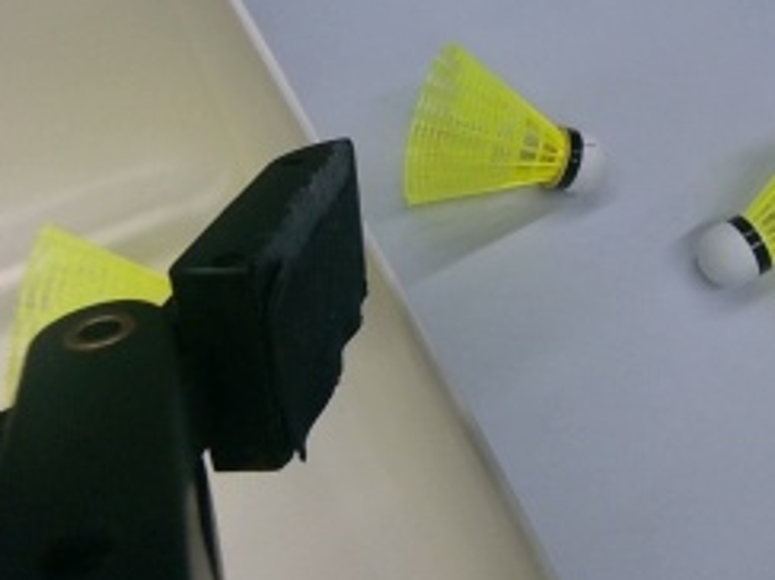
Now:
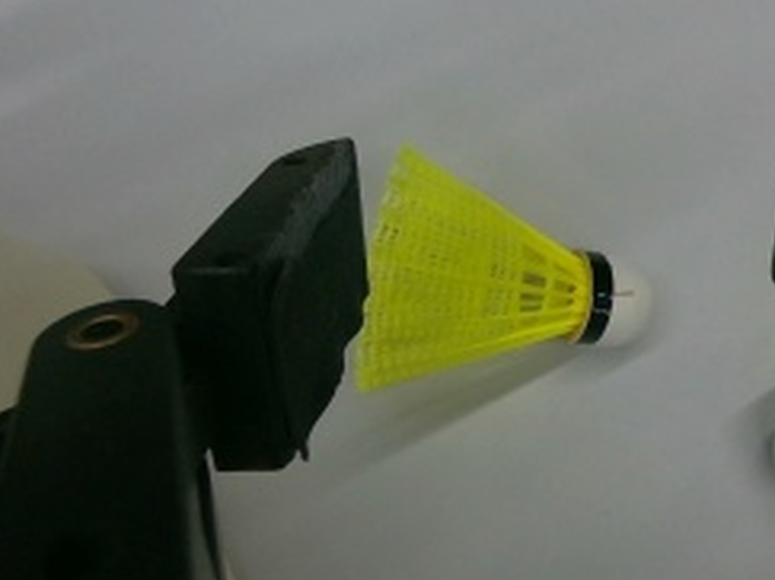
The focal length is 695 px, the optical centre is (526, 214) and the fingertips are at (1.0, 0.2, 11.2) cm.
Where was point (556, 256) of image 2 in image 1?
[546, 128]
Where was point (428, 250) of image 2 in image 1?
[460, 114]
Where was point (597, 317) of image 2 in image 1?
[571, 166]
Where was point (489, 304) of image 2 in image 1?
[499, 156]
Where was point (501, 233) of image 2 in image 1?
[510, 108]
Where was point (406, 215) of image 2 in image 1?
[445, 90]
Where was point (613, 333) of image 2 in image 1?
[583, 180]
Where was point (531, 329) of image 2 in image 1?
[525, 176]
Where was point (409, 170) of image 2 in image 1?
[448, 58]
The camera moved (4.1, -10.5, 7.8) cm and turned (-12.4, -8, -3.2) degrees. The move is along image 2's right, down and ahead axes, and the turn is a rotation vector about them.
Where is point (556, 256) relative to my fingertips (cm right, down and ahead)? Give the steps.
Match in image 1: (546, 128)
Lens distortion: small
With the camera's turn undone = (546, 128) rotated by (12.4, 8, 3.2) degrees = (658, -30)
Shift in y = -30 - 256 = -286 px
Pixels from centre = -30 - 214 = -244 px
Depth = (focal length * move down - pixels from centre * move ahead) / shift = (695 * (-10.5) - (-244) * 7.8) / (-286) = (-7297.5 - (-1903.2)) / (-286) = -5394.3 / (-286) = 18.9 cm
Right of the camera = (x - centre x) * depth / focal length = (556 - 526) * 18.9 / 695 = 0.8 cm
Down from the camera = (y - centre y) * depth / focal length = (256 - 214) * 18.9 / 695 = 1.1 cm
Offset = (right, down, depth) - fingertips = (0.8, 1.1, 18.9) - (1.0, 0.2, 11.2) = (-0.2, 0.9, 7.7) cm
Between the fingers? no
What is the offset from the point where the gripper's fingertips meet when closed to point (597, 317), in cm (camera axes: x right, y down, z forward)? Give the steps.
Match in image 1: (571, 166)
Lens distortion: small
With the camera's turn undone = (571, 166) rotated by (12.4, 8, 3.2) degrees = (681, 13)
Shift in y = 13 - 317 = -304 px
Pixels from centre = 13 - 214 = -201 px
Depth = (focal length * move down - pixels from centre * move ahead) / shift = (695 * (-10.5) - (-201) * 7.8) / (-304) = (-7297.5 - (-1567.8)) / (-304) = -5729.7 / (-304) = 18.8 cm
Right of the camera = (x - centre x) * depth / focal length = (597 - 526) * 18.8 / 695 = 1.9 cm
Down from the camera = (y - centre y) * depth / focal length = (317 - 214) * 18.8 / 695 = 2.8 cm
Offset = (right, down, depth) - fingertips = (1.9, 2.8, 18.8) - (1.0, 0.2, 11.2) = (0.9, 2.6, 7.6) cm
Between the fingers? no
